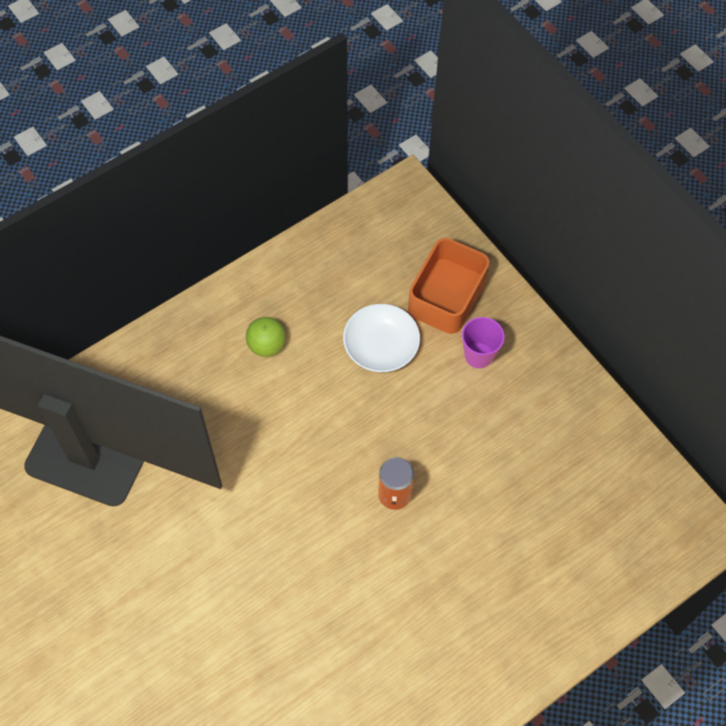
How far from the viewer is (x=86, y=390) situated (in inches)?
81.94

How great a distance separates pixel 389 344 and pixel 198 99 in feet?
5.552

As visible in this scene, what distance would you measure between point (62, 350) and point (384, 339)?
0.926m

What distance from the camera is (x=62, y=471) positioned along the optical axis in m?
2.403

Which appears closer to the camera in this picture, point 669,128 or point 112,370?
point 112,370

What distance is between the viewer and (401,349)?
8.310 feet

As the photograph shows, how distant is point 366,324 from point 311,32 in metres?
1.803

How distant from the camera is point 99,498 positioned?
2.379m

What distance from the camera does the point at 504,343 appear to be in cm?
254.7

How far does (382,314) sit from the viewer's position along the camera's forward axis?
100.64 inches

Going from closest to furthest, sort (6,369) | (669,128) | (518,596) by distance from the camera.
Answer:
1. (6,369)
2. (518,596)
3. (669,128)

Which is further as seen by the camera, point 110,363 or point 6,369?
point 110,363

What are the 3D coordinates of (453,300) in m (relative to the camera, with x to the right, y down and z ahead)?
(0.193, -0.134, 2.587)

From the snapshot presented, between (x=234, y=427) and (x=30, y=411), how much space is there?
0.404 meters

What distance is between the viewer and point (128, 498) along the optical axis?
2.390 meters

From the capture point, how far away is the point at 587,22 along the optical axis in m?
4.059

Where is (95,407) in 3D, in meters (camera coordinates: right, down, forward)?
(-0.473, 0.079, 2.145)

